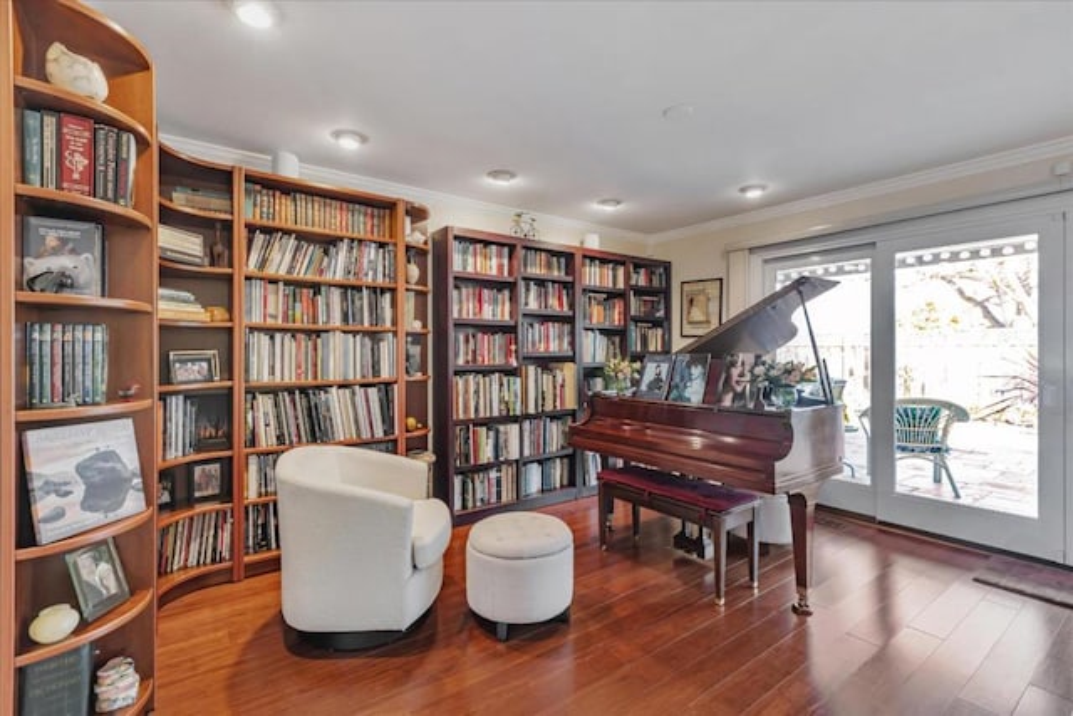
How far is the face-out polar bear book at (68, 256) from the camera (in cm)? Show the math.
Endpoints: (21, 256), (104, 256)
Real size ≈ 24.7 cm
Apparent size = 104 - 21 = 83 px
Focal length ≈ 480 px
Depth = focal length * real size / apparent size = 480 * 24.7 / 83 = 142.8 cm
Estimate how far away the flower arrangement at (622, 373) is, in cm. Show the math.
Endpoints: (603, 375), (640, 375)
Real size ≈ 27.0 cm
Apparent size = 640 - 603 = 37 px
Depth = focal length * real size / apparent size = 480 * 27.0 / 37 = 350.3 cm
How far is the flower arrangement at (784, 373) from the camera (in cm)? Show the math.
Endpoints: (752, 370), (816, 376)
Real size ≈ 33.9 cm
Apparent size = sqrt((816 - 752)^2 + (376 - 370)^2) = 64 px
Depth = focal length * real size / apparent size = 480 * 33.9 / 64 = 254.2 cm
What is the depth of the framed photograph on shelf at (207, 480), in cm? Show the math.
Endpoints: (207, 462), (207, 499)
Real size ≈ 20.9 cm
Apparent size = 499 - 462 = 37 px
Depth = focal length * real size / apparent size = 480 * 20.9 / 37 = 271.1 cm
